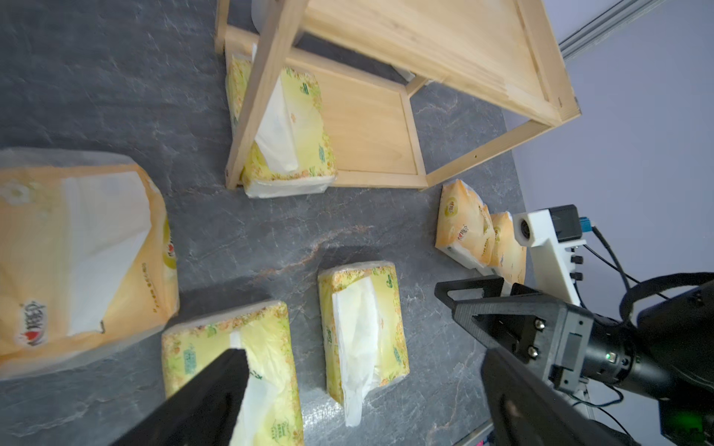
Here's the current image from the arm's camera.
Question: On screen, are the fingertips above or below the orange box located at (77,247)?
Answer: The fingertips appear below the orange box located at (77,247) in the photo.

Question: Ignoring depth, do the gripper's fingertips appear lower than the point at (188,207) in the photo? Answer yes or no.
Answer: Yes.

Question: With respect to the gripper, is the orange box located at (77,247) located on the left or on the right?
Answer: Easy: left.

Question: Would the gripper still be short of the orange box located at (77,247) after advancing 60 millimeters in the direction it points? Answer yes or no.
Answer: Yes.

